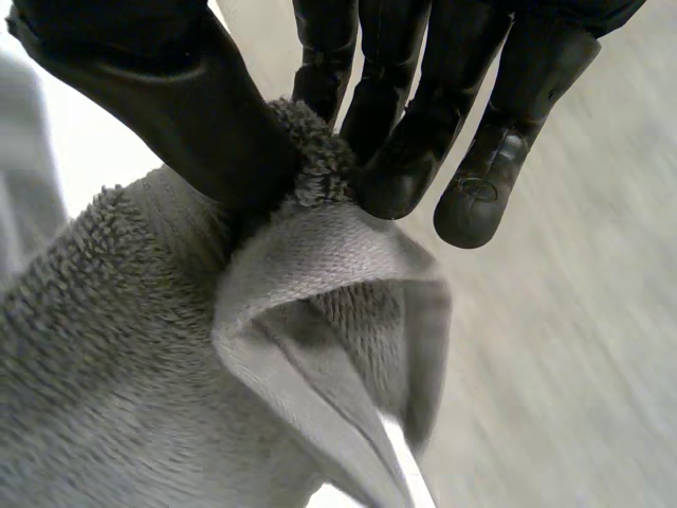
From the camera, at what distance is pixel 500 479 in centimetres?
57.4

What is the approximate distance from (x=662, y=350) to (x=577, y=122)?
0.996 ft

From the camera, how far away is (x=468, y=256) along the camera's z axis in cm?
59.8

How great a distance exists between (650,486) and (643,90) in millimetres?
485

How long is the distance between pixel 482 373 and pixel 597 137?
34.9 centimetres

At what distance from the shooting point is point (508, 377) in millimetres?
573

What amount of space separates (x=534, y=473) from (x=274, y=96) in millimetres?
708

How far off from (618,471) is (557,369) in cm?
13.6

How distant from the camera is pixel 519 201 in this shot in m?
0.571

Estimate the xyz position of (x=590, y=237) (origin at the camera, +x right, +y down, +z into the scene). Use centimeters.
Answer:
(33.1, -1.7, 53.5)

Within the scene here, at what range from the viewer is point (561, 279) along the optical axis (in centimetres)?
54.8

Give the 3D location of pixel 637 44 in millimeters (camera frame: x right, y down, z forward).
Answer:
(378, -257, 516)

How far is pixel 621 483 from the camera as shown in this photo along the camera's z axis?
0.515 m

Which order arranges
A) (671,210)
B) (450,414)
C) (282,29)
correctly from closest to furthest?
(671,210), (450,414), (282,29)

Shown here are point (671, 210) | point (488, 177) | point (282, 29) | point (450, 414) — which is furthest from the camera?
point (282, 29)

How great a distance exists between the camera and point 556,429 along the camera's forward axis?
54.7 cm

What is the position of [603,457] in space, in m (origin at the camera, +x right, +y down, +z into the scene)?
(0.341, 0.263, 0.523)

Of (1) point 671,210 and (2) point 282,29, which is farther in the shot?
(2) point 282,29

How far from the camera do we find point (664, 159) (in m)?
0.502

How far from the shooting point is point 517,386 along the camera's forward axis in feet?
1.862

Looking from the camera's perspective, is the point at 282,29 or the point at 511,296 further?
the point at 282,29

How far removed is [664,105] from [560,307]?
0.907ft

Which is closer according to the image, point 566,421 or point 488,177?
point 488,177
